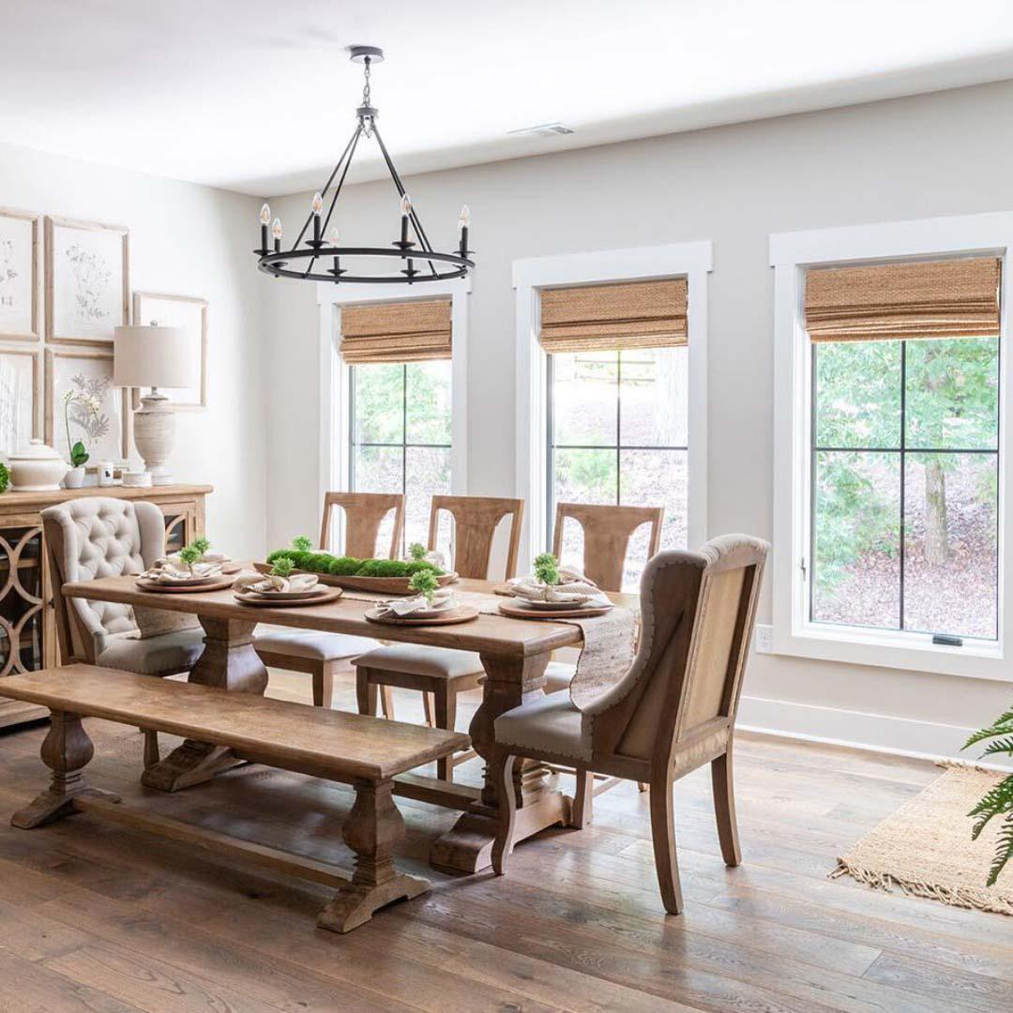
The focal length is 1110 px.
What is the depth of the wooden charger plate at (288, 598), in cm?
345.5
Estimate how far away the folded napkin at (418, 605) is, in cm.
320.5
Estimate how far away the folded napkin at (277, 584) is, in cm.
352.5
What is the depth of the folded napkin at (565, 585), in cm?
338.9
